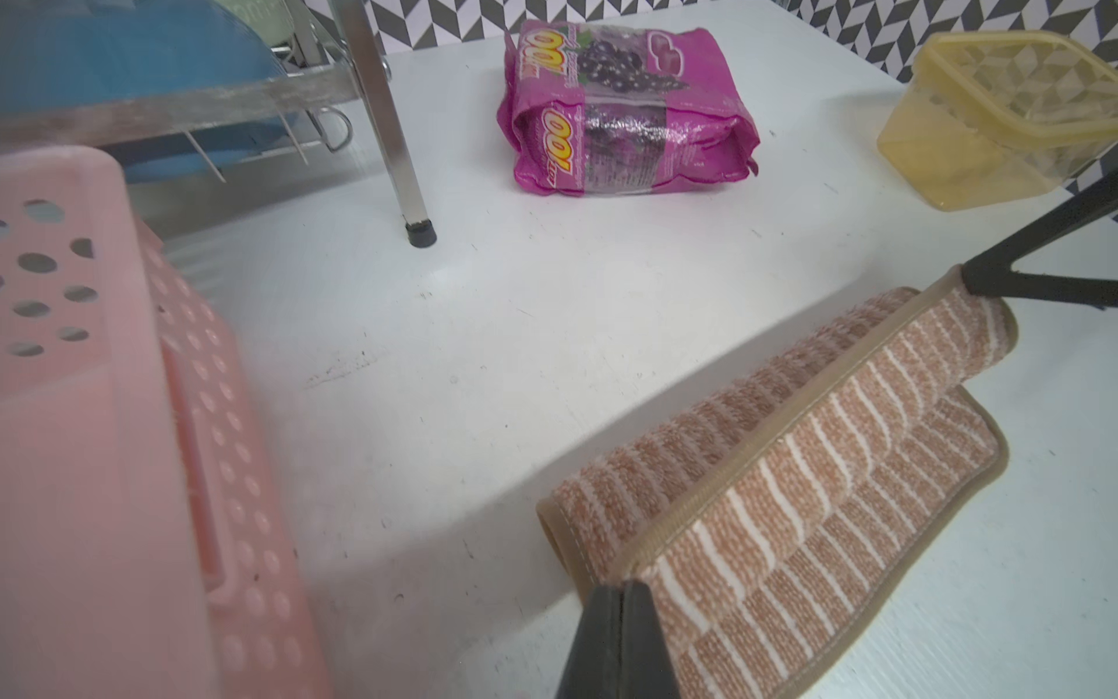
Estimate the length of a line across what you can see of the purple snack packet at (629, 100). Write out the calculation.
Physical size ~ 12.1 cm
Endpoints: (624, 193), (633, 29)
Size in the image = sqrt((633 - 624)**2 + (193 - 29)**2) = 164 px
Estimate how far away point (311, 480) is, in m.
0.174
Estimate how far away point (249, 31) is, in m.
0.187
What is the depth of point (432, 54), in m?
0.379
